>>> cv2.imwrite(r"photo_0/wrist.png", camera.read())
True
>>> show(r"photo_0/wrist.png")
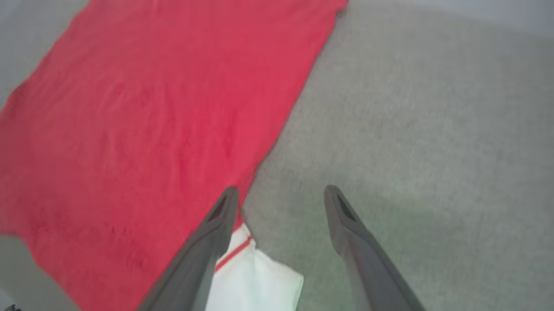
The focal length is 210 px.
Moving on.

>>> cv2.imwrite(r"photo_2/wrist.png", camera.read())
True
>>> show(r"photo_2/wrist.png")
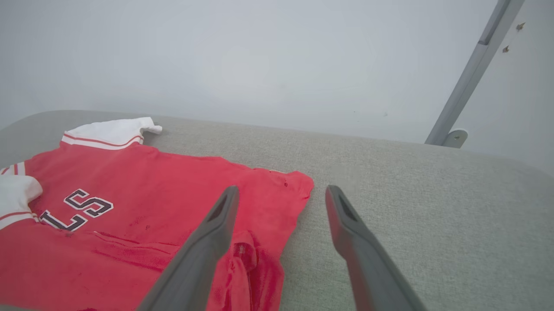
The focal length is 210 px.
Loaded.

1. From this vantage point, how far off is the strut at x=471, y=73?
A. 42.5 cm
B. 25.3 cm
A
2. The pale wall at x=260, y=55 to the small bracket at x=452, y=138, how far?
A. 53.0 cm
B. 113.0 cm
A
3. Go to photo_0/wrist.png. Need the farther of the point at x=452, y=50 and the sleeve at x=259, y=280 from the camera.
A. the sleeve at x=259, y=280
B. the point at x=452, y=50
B
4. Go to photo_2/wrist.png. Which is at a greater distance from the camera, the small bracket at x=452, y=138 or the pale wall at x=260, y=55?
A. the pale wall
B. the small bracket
B
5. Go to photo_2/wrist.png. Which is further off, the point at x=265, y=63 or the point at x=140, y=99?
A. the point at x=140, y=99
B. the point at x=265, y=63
A
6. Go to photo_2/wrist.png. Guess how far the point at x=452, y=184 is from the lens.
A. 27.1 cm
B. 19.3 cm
A
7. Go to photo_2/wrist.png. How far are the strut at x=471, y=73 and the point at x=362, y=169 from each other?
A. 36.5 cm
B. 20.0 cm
A
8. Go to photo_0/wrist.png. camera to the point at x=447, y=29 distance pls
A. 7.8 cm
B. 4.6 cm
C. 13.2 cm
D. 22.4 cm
D
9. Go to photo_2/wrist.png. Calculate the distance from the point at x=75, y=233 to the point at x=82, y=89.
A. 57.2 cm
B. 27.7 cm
A
